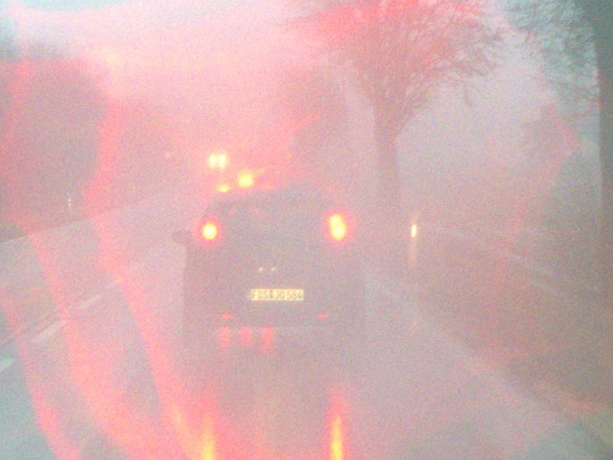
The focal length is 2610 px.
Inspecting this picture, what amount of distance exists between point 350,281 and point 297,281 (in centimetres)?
45

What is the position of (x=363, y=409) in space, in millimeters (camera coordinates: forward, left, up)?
(22432, -488, -1529)

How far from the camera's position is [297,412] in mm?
22477

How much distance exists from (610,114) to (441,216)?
502 cm

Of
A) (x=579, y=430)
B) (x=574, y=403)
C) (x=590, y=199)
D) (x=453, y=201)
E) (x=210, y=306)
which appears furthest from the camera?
(x=453, y=201)

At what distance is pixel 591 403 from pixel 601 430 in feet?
7.32

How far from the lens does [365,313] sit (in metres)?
22.5

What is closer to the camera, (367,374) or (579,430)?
(579,430)

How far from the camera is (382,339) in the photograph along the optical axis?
22444mm

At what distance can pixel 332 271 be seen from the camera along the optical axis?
2259cm

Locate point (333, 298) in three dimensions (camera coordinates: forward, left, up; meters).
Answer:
(22.48, -0.24, -0.58)

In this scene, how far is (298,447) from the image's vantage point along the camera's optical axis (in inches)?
884

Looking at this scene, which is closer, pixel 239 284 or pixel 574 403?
pixel 574 403

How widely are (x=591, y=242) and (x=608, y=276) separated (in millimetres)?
561

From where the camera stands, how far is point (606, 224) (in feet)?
128

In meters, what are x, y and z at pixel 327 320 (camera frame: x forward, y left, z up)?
(22.53, -0.18, -0.78)

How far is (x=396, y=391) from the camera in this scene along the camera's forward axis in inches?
885

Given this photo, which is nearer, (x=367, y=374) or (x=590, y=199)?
(x=367, y=374)

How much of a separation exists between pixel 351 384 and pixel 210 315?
1348 millimetres

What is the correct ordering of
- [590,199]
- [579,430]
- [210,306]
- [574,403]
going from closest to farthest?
[579,430], [574,403], [210,306], [590,199]

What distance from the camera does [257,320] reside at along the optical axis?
22.5 m

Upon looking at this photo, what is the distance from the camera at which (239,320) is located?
22.5m

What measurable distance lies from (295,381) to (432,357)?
120 cm
